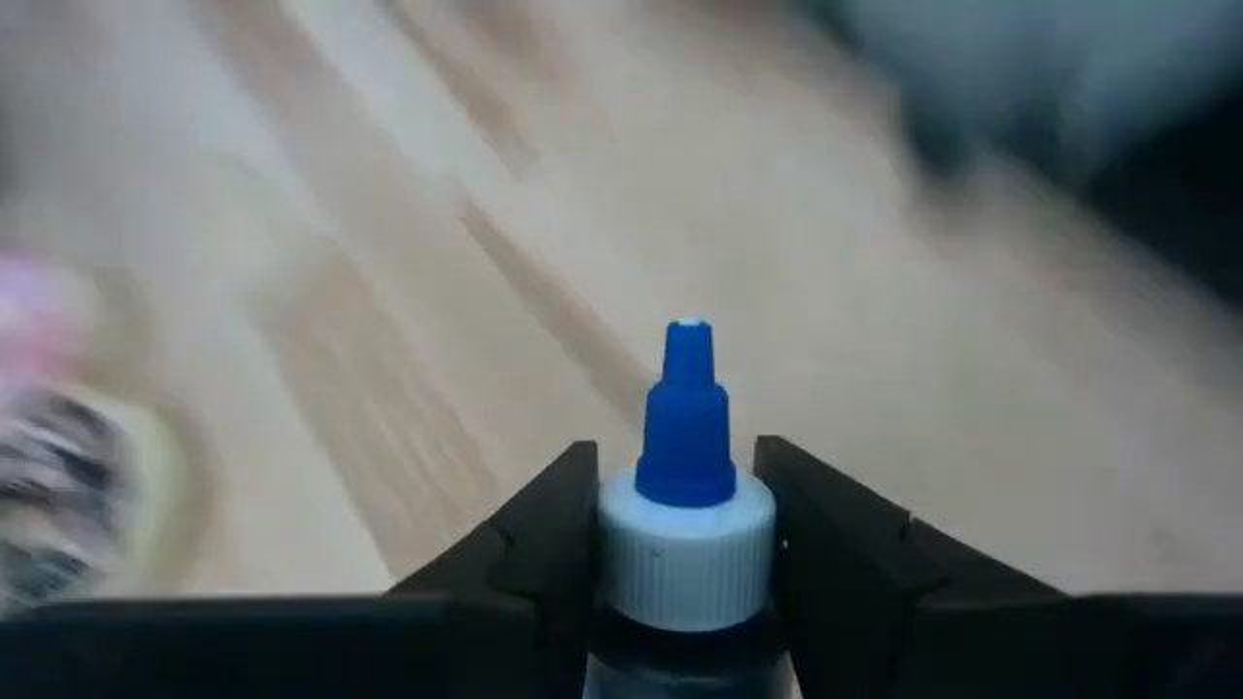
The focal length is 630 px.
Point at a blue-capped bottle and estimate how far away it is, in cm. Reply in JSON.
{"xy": [684, 637], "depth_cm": 8.7}
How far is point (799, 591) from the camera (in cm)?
8.5
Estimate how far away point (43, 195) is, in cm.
33.2
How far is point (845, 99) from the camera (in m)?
0.246
